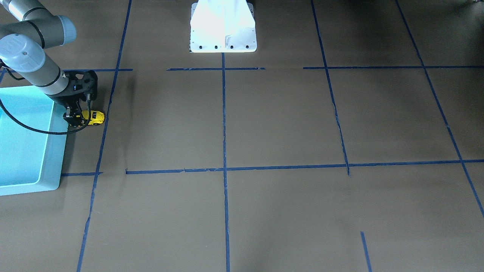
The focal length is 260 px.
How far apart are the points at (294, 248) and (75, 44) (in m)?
1.08
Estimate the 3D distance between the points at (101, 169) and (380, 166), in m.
0.90
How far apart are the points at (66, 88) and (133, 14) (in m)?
0.55
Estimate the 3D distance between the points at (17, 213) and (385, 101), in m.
1.25
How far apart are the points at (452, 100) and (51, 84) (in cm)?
131.1
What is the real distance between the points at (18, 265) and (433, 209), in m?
1.21
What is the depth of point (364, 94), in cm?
97.4
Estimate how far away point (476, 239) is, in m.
0.78
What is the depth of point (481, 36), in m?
1.13
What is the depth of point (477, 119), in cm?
96.2
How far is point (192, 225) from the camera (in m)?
0.76
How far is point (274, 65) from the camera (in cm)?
101.5
